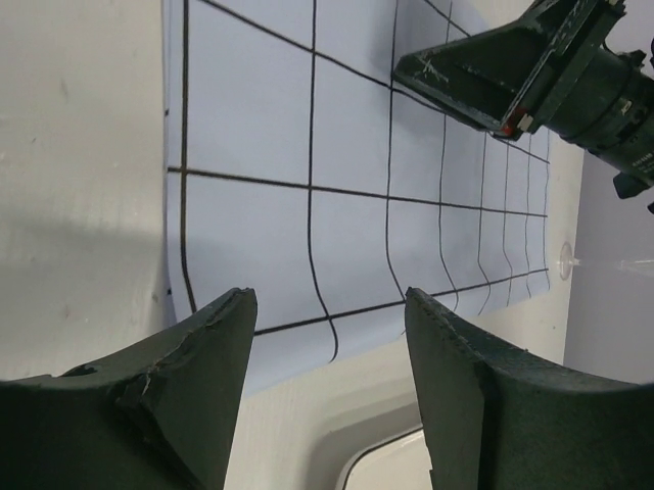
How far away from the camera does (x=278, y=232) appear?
0.755 feet

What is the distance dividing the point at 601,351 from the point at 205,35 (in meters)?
0.866

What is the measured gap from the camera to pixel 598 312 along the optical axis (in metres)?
0.768

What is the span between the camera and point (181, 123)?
0.608 feet

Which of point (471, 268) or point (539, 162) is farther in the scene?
point (539, 162)

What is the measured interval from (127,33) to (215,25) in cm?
4.5

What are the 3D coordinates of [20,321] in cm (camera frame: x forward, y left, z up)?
(14.5, 11.3, -2.6)

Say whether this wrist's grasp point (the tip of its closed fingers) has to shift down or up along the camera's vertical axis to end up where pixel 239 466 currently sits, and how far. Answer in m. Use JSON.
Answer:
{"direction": "down", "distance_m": 0.102}

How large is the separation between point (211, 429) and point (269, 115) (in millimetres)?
171

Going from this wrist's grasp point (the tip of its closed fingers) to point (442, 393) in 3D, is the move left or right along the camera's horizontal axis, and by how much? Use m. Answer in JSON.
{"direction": "right", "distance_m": 0.028}

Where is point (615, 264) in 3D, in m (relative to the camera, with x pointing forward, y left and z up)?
(0.760, -0.553, -0.030)

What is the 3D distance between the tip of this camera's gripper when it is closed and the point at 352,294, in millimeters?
128

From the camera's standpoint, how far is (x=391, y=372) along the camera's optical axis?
322 mm

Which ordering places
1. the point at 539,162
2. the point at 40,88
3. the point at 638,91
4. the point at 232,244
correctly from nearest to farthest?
the point at 40,88
the point at 232,244
the point at 638,91
the point at 539,162

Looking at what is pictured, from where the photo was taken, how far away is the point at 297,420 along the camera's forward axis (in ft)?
0.820

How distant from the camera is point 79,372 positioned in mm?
71

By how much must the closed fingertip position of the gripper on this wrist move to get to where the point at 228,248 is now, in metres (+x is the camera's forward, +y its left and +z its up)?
(0.057, 0.051, 0.018)

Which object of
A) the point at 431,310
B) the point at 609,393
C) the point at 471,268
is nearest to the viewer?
the point at 609,393

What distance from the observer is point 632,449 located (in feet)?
0.134

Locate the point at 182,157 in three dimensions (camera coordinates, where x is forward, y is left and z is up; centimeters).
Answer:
(18.7, 6.8, 4.3)

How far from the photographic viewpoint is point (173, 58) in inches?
7.13

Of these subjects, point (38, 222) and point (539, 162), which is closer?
point (38, 222)

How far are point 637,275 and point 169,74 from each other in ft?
2.835

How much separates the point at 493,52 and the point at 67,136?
0.243 meters

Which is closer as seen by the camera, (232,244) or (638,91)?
(232,244)

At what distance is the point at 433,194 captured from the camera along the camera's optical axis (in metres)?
0.356

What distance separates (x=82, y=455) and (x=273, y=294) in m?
0.172
